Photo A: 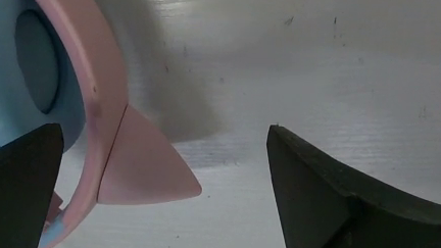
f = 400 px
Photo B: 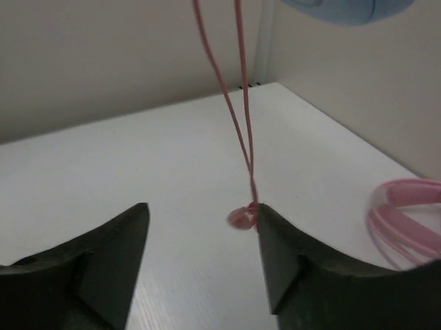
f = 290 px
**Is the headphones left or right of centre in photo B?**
right

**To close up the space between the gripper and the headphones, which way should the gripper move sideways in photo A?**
left

